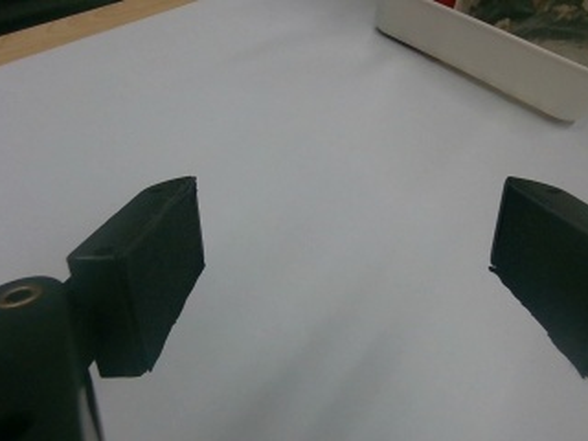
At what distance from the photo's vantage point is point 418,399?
17.8 cm

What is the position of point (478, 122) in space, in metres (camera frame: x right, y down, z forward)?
(0.151, -0.080, 0.314)

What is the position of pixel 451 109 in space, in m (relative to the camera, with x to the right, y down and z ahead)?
(0.130, -0.092, 0.320)

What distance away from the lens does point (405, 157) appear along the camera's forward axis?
0.919ft

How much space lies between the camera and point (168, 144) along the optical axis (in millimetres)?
267

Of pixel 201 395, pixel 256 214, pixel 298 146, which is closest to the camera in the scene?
pixel 201 395

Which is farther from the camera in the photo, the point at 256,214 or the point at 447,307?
the point at 256,214

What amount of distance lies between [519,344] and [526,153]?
165mm

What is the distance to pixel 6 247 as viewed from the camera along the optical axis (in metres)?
0.21

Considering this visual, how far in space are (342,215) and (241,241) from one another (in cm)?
6.3

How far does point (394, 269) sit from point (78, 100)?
9.57 inches

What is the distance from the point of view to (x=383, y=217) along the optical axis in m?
0.24

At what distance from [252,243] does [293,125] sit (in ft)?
0.35

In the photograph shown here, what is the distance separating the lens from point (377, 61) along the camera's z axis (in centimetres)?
35.5

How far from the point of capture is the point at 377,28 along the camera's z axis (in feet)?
1.28

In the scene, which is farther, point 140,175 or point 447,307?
point 140,175

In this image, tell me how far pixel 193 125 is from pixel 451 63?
236 millimetres

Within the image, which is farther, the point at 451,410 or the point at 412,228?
the point at 412,228

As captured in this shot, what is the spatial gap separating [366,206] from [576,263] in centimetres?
17.4

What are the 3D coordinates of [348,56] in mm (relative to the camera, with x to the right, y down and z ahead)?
(49, -148, 355)

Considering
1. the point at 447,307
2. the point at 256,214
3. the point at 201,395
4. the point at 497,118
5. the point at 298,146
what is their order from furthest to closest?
the point at 497,118 > the point at 298,146 > the point at 256,214 > the point at 447,307 > the point at 201,395

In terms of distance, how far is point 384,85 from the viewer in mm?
332

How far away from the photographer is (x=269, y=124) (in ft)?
0.95
